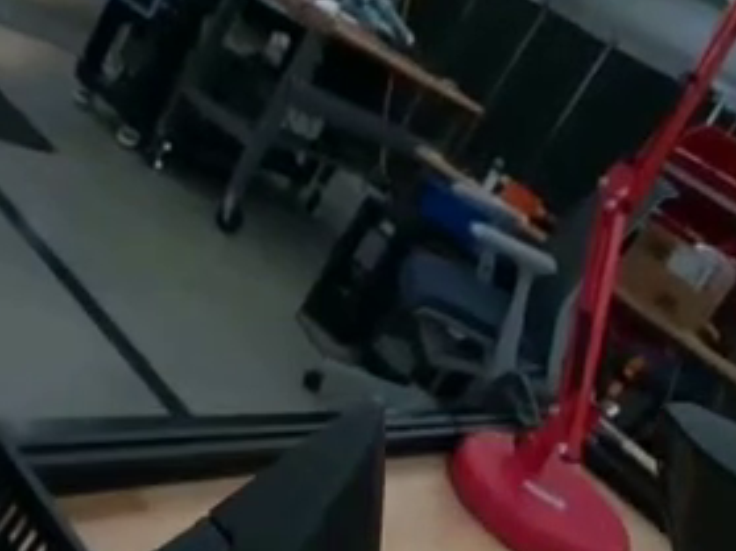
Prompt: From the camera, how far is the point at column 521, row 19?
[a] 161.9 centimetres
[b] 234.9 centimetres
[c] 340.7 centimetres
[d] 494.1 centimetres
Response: [d]

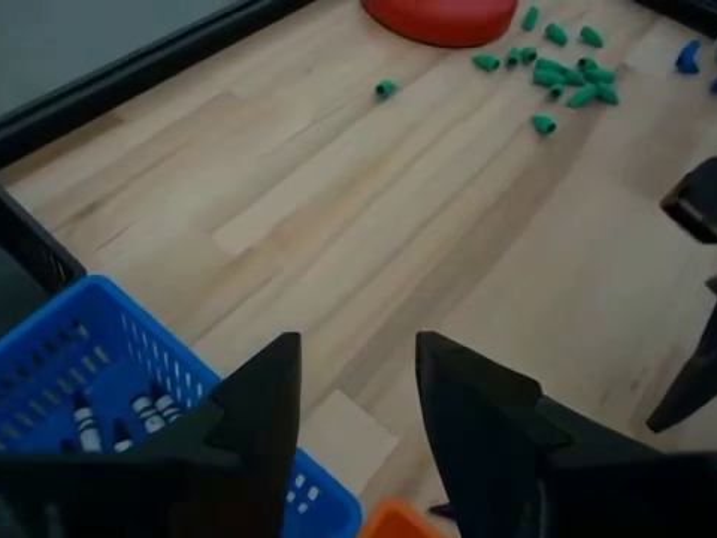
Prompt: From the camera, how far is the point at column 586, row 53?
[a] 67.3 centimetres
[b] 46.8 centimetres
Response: [b]

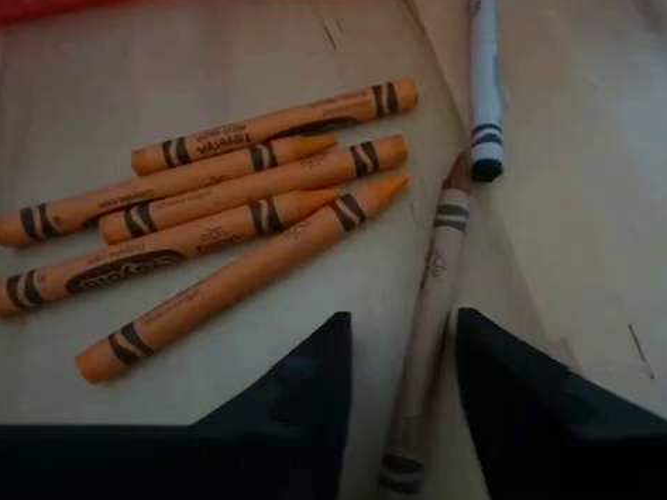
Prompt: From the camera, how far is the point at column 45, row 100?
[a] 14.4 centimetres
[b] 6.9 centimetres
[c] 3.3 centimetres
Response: [a]

